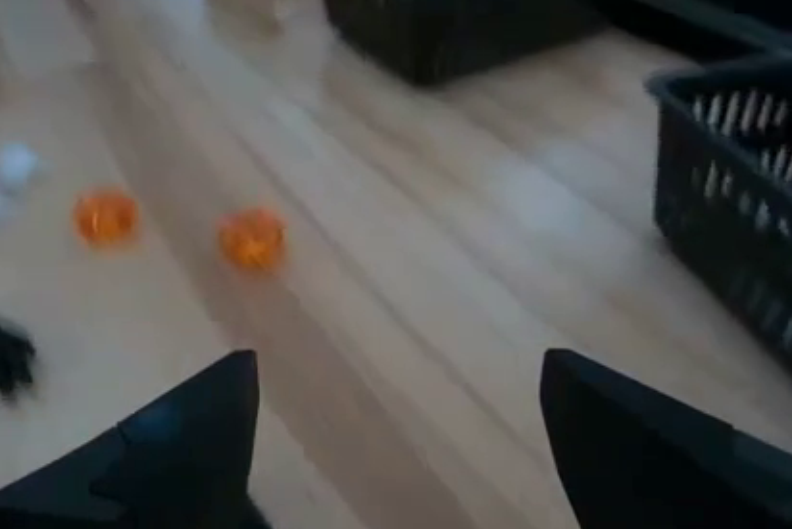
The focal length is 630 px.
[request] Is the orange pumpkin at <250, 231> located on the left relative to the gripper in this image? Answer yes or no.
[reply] Yes
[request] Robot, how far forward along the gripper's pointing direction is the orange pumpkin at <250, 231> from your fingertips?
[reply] Still 11.0 centimetres.
